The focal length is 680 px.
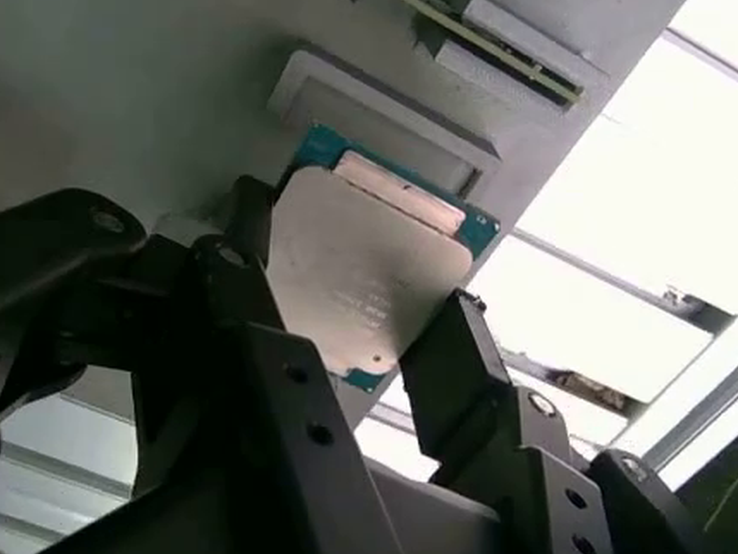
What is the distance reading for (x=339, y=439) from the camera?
0.266ft

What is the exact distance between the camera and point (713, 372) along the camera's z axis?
0.229 meters

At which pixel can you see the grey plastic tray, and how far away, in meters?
(18,28), 0.158 meters

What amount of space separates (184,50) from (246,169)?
33mm

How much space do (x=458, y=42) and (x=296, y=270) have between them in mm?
58

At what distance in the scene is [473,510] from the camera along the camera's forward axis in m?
0.095

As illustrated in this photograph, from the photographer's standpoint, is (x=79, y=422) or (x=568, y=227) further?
(x=79, y=422)

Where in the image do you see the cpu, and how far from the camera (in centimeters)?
[365, 269], 14.7 centimeters

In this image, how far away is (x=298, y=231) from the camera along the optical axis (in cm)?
14.2

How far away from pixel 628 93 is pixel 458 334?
84 millimetres

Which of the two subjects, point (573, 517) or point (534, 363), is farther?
point (534, 363)

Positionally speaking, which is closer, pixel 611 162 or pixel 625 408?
pixel 611 162

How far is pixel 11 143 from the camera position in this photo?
17.2cm

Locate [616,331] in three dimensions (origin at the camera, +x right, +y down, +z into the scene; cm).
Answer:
(7.7, 1.7, 22.0)

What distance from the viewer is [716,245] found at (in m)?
0.206

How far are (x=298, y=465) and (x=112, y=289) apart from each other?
0.150 feet

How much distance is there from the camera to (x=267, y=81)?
0.168 m

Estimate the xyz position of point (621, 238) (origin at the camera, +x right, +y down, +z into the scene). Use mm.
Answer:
(72, -11, 204)

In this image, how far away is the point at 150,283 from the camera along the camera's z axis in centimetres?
10.5
